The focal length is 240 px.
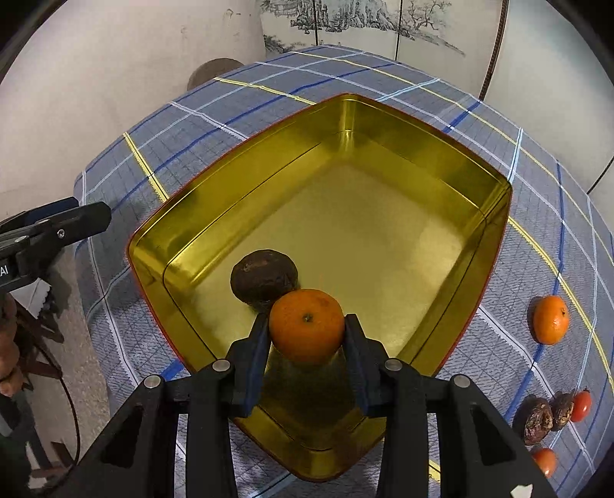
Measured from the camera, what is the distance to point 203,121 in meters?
0.270

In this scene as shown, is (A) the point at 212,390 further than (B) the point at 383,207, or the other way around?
(B) the point at 383,207

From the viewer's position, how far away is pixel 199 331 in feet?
0.475

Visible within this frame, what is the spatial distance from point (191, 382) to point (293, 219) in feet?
0.449

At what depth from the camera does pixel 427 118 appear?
0.246m

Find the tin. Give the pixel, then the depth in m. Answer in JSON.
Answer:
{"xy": [238, 183], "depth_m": 0.174}

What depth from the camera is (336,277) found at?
0.512 feet

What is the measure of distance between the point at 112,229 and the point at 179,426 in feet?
0.695

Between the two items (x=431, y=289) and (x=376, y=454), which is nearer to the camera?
(x=376, y=454)

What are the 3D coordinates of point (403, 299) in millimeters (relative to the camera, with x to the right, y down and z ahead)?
(65, 26, 146)

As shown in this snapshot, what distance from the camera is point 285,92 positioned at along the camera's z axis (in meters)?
0.290

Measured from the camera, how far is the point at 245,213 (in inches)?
7.20

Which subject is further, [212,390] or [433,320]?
[433,320]

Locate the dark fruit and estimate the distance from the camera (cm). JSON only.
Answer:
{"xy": [264, 276], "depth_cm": 12.7}

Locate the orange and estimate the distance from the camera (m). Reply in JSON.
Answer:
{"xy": [307, 326], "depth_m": 0.100}

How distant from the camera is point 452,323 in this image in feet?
0.346

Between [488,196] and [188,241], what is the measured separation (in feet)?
0.836

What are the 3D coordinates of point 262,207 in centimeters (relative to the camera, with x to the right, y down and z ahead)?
(-3.4, -4.2, 18.4)

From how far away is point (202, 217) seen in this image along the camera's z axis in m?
0.166

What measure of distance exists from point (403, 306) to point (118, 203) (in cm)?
31.5
